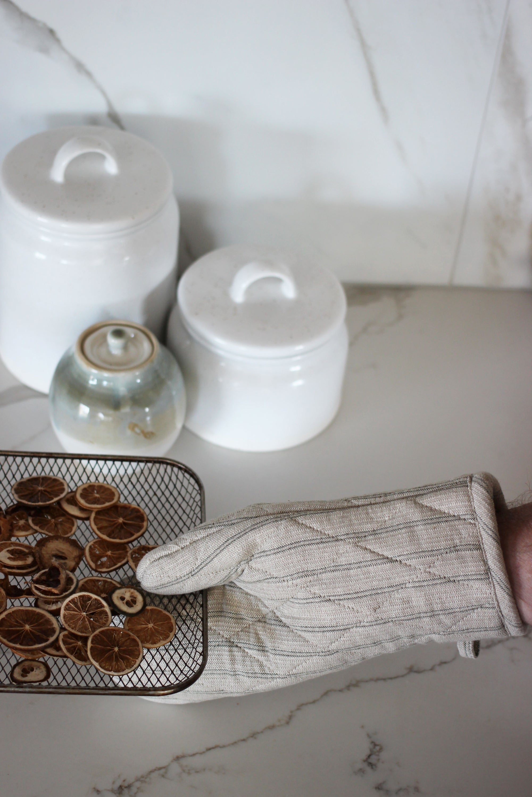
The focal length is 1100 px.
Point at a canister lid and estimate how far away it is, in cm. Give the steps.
Position in the image: (259, 301)
Edges: (178, 295), (344, 309)
Apparent size = √((344 - 178)² + (309 - 295)²) = 167 px
Physical size ≈ 13.7 cm
Depth = focal length · physical size / apparent size = 1100 · 13.7 / 167 = 90.2 cm
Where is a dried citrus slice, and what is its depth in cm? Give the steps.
Position in the image: (120, 523)
Edges: (91, 524), (147, 521)
Apparent size = √((147 - 91)² + (524 - 521)²) = 56 px
Physical size ≈ 4.2 cm
Depth = focal length · physical size / apparent size = 1100 · 4.2 / 56 = 82.5 cm
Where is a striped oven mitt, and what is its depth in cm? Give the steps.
Position in the image: (341, 582)
Edges: (147, 588), (501, 553)
Apparent size = √((501 - 147)² + (588 - 553)²) = 356 px
Physical size ≈ 25.0 cm
Depth = focal length · physical size / apparent size = 1100 · 25.0 / 356 = 77.2 cm
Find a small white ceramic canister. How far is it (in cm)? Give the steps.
Position in the image: (259, 347)
Edges: (250, 247), (269, 449)
Apparent size = √((269 - 250)² + (449 - 247)²) = 203 px
Physical size ≈ 16.9 cm
Depth = focal length · physical size / apparent size = 1100 · 16.9 / 203 = 91.6 cm
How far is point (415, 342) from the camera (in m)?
1.08
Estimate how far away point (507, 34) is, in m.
0.95
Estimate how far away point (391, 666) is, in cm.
83.0
